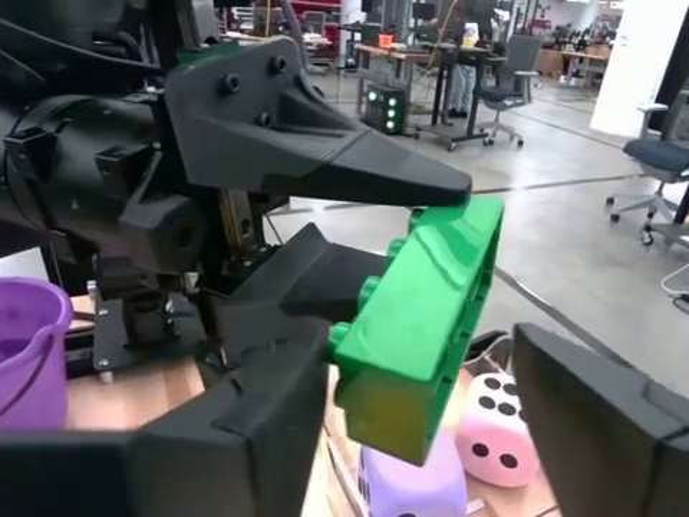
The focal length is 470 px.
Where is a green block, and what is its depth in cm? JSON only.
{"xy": [399, 349], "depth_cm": 9.2}
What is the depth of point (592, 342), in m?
2.23
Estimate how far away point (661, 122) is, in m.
3.25
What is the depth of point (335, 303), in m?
0.15
